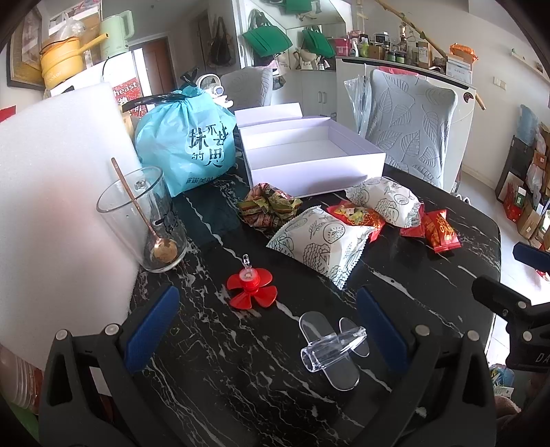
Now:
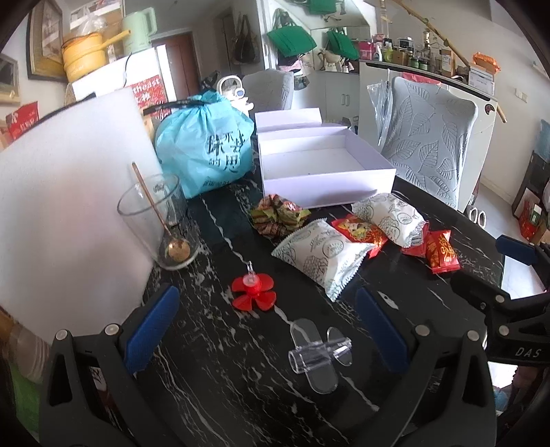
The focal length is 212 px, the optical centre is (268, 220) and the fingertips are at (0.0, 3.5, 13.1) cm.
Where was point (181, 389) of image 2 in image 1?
[183, 405]
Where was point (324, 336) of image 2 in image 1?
[336, 328]
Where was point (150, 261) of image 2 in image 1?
[134, 265]
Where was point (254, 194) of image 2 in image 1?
[241, 189]
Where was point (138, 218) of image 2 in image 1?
[119, 217]
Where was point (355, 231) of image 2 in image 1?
[352, 216]
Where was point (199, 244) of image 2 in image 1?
[186, 244]
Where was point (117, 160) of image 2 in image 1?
[96, 157]
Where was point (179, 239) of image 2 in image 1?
[165, 239]
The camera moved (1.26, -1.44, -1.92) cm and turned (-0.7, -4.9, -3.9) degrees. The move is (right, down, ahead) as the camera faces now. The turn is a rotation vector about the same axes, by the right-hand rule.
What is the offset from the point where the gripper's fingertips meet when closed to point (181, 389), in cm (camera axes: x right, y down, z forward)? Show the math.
In image 1: (183, 405)
Lens distortion: too large to triangulate
Depth by eye ≈ 14.8 cm
Right of the camera ≈ -8.7 cm
Down from the camera ≈ 17.0 cm
Offset = (right, down, depth) − fingertips = (-8.7, 17.0, 14.8) − (0.0, 3.5, 13.1) = (-8.7, 13.5, 1.7) cm
If I closed now, would that point be between the fingertips? no
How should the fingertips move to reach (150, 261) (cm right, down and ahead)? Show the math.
In image 1: (134, 265)
Lens distortion: too large to triangulate
Depth by eye ≈ 26.9 cm
Right of the camera ≈ -17.2 cm
Down from the camera ≈ 5.9 cm
Offset = (right, down, depth) − fingertips = (-17.2, 5.9, 26.9) − (0.0, 3.5, 13.1) = (-17.2, 2.4, 13.8) cm
If I closed now, would that point be between the fingertips? no
